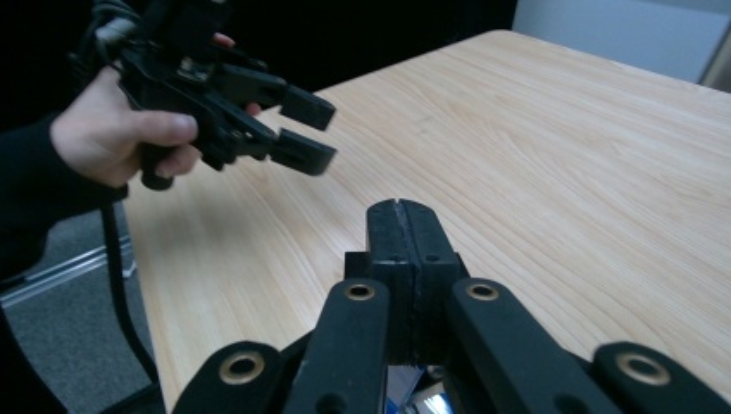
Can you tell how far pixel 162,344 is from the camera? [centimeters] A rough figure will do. It's about 25 cm away.
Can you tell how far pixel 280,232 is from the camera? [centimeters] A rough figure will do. It's about 31 cm away.
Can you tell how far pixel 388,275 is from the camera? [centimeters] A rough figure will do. It's about 8 cm away.
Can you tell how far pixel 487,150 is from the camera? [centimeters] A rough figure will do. It's about 37 cm away.
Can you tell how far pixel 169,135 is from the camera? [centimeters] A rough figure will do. It's about 22 cm away.
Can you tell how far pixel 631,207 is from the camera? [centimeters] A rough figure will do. It's about 30 cm away.
